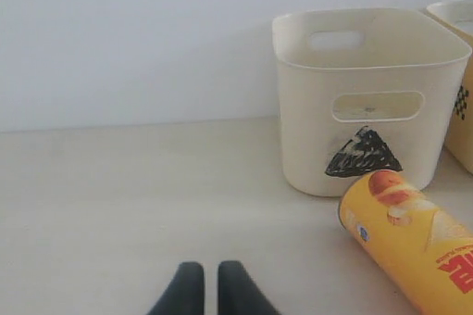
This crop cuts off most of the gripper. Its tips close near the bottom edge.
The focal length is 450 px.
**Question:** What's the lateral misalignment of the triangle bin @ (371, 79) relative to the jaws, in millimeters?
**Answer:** 136 mm right

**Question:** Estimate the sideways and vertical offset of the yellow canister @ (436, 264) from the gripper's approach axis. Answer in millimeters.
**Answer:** 148 mm right and 83 mm down

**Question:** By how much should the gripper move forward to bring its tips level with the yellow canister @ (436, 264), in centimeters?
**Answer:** about 16.9 cm

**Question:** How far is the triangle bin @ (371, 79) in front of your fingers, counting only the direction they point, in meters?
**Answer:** about 0.304 m

